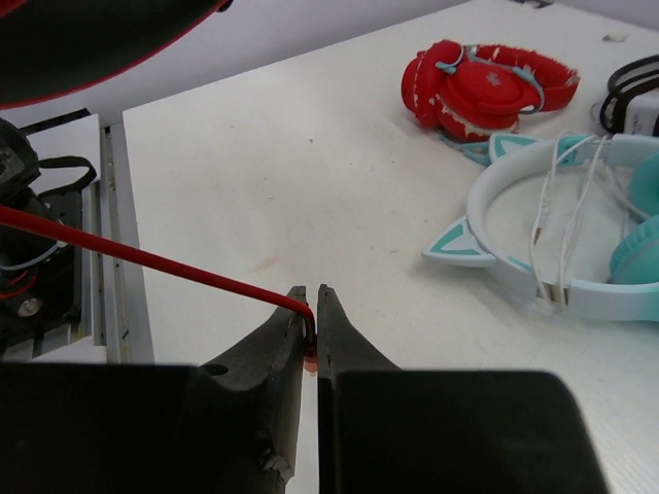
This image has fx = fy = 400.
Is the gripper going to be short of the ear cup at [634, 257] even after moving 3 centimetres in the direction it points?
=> yep
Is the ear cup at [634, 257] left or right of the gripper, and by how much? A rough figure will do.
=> right 19 centimetres
